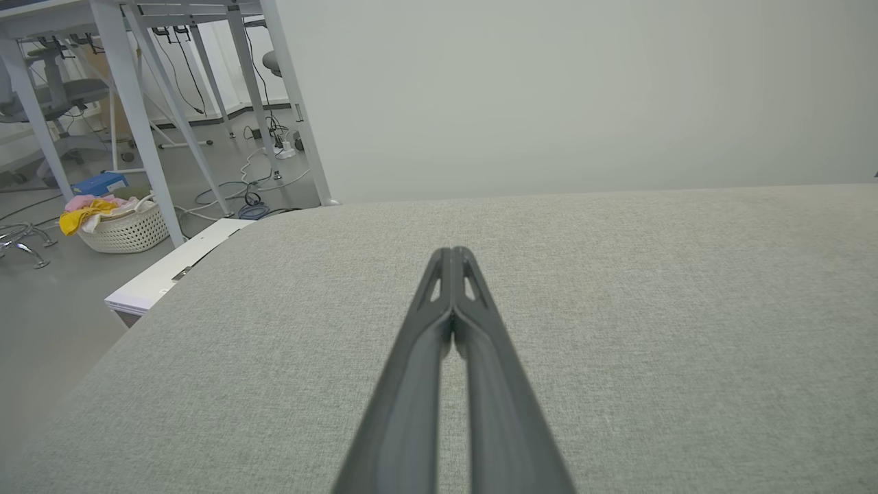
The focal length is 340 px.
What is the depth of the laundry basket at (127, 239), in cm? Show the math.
True span ≈ 13.1 cm
Endpoints: (117, 218), (134, 252)
Apparent span = √((134 - 117)² + (252 - 218)²) = 38 px
Depth = focal length × true span / apparent span = 340 × 13.1 / 38 = 117.2 cm
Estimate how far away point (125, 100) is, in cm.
82.1
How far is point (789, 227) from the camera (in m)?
0.341
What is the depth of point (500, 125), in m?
0.638
